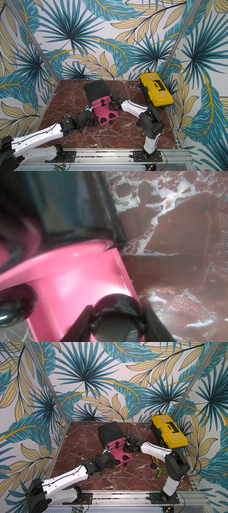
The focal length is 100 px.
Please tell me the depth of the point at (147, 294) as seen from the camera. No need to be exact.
14cm
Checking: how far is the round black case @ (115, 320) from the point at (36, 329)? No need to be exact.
16cm
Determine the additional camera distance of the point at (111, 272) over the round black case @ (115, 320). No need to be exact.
7cm
